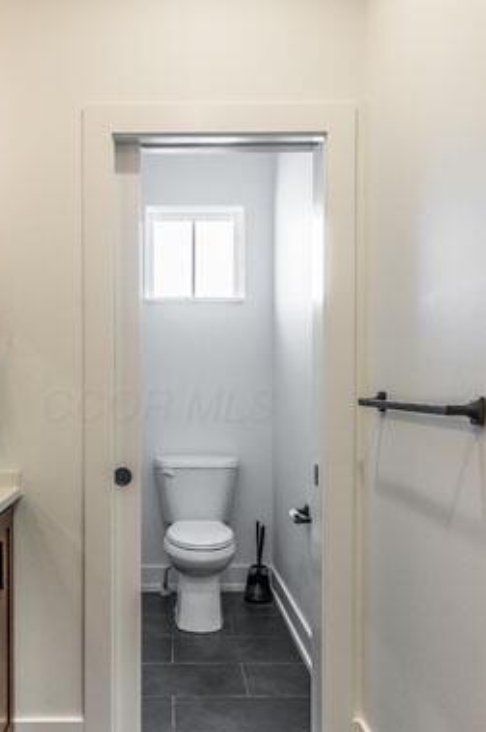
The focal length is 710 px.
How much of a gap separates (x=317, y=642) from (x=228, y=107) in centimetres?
174

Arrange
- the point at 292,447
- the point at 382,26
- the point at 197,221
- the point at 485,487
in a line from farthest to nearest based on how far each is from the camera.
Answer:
the point at 197,221 > the point at 292,447 > the point at 382,26 > the point at 485,487

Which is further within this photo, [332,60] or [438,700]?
[332,60]

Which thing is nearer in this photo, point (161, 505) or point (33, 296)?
point (33, 296)

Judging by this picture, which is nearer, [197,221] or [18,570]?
[18,570]

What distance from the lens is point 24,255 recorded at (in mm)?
2188

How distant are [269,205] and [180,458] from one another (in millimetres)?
1448

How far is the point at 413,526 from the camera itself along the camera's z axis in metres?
1.83

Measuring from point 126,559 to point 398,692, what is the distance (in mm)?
899

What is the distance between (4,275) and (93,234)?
31cm

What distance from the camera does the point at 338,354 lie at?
2.29 m

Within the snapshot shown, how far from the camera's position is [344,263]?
2.29m

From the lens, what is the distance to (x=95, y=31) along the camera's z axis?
7.33ft

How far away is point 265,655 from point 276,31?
241cm

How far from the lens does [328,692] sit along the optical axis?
7.45ft

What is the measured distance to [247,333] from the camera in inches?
153

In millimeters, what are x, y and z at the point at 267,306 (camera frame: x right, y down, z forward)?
(102, -305, 3895)

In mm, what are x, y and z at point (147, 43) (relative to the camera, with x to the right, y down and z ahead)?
(-313, -993, 2251)

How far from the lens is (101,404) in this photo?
7.19 ft

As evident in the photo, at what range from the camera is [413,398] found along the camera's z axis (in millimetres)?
1850

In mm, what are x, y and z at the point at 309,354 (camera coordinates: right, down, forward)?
(247, -33, 2933)

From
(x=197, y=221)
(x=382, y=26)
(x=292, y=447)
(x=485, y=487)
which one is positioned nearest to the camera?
(x=485, y=487)

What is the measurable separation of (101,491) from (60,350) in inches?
18.2
